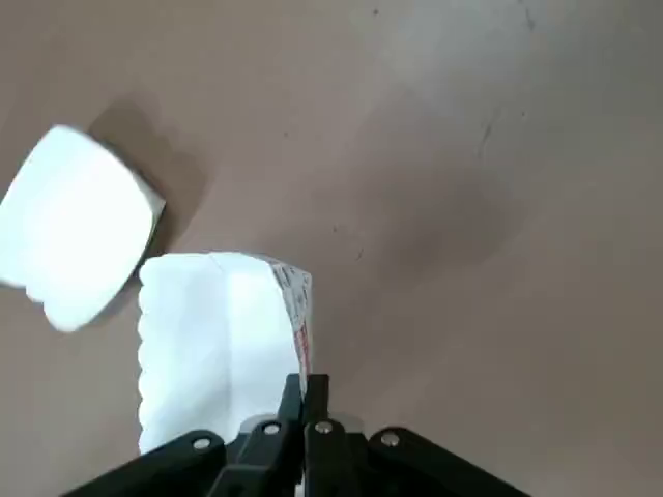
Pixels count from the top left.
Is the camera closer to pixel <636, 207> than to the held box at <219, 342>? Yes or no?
No.

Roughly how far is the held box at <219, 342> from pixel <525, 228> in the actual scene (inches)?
9

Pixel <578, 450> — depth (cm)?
33

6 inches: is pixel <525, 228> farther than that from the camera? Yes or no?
Yes.

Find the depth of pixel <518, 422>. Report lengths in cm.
33

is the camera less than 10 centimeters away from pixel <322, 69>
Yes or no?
No.

